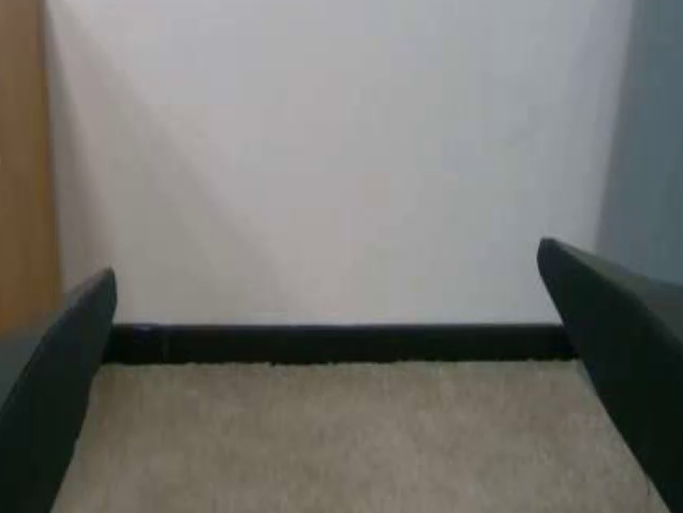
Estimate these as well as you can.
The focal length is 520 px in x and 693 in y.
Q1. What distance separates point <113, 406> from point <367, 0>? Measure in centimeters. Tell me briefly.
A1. The 3D distance between point <113, 406> and point <367, 0> comes to 56.4 cm.

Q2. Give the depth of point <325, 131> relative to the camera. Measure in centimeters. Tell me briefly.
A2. The camera sees point <325, 131> at a depth of 75.8 cm.

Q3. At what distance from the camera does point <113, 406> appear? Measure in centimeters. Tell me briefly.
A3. The camera sees point <113, 406> at a depth of 73.5 cm.

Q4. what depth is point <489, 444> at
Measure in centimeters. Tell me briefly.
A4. Point <489, 444> lies at roughly 74.8 cm from the camera.

